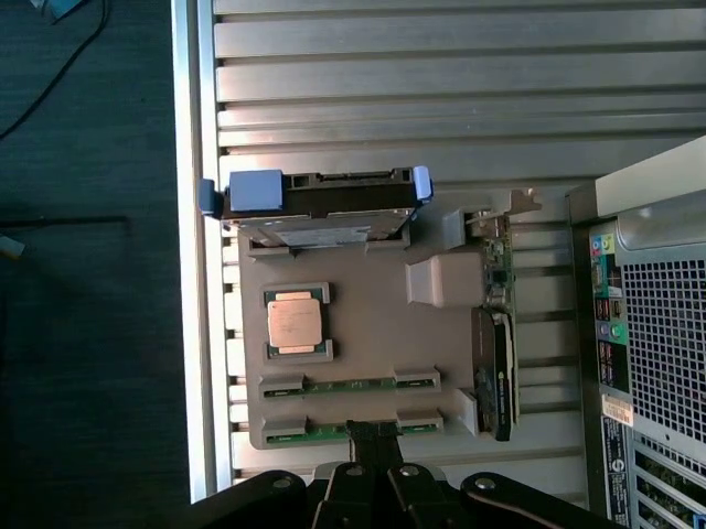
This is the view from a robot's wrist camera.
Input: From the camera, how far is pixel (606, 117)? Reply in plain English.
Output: I'd estimate 389mm.
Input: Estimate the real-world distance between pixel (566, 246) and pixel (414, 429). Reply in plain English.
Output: Looks like 208mm.
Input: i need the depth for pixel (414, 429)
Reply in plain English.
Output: Somewhere near 348mm.
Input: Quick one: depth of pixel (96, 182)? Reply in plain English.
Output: Pixel (96, 182) sits about 1234mm away.
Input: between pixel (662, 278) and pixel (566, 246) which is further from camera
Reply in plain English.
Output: That would be pixel (566, 246).
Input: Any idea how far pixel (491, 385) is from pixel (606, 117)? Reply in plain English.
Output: Straight line: 270mm.
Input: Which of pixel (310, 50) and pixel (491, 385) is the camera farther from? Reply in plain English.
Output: Pixel (310, 50), it's more distant.
